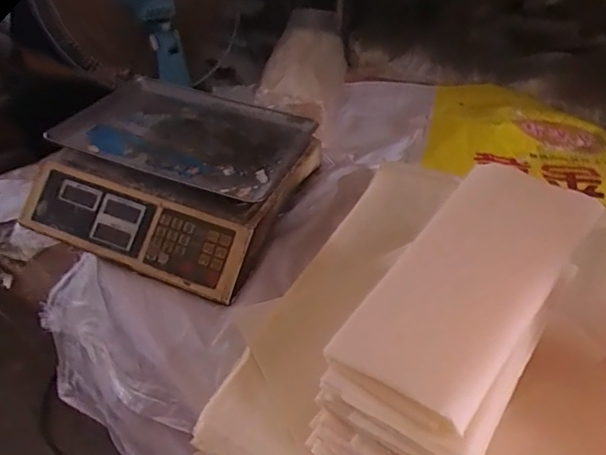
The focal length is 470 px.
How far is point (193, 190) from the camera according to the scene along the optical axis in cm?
60.2

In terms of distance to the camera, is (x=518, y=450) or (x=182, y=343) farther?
(x=182, y=343)

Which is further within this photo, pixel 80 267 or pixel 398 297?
pixel 80 267

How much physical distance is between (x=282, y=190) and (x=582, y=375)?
0.41 metres

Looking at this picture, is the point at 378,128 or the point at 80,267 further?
the point at 378,128

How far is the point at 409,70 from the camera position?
1081 millimetres

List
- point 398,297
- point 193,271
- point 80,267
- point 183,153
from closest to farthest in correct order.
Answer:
point 398,297 → point 193,271 → point 183,153 → point 80,267

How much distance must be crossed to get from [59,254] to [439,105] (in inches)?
30.25

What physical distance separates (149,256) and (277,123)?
0.28m

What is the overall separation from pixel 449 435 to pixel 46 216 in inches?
23.59

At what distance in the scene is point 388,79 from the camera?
1.08 meters

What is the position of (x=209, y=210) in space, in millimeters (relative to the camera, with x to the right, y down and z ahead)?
(-120, -22, 600)

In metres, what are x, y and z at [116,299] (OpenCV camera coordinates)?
(-0.234, 0.089, 0.583)

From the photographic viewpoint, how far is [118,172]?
636mm

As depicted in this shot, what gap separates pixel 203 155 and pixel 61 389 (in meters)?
0.46

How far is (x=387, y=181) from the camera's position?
716mm

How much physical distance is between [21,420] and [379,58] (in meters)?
1.21

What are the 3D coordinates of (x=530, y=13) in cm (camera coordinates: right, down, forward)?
(77.3, -72.4, 158.2)

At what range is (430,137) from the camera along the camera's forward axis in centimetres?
82.4

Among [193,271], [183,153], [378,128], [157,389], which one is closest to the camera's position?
[157,389]

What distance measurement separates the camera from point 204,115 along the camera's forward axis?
758mm

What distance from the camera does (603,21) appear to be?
116.1 cm

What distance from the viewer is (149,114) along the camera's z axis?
75.5 centimetres
